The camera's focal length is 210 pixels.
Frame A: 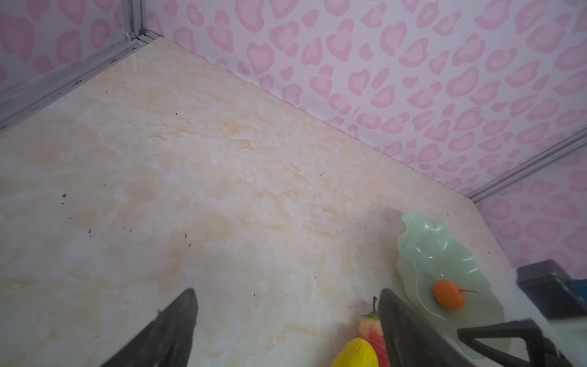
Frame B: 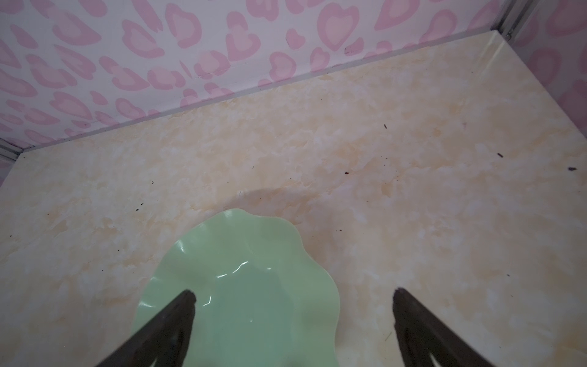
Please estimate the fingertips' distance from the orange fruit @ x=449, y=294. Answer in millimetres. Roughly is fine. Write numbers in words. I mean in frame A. four hundred twenty-five millimetres
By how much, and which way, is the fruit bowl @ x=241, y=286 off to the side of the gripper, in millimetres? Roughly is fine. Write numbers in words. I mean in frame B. sixty-four millimetres left
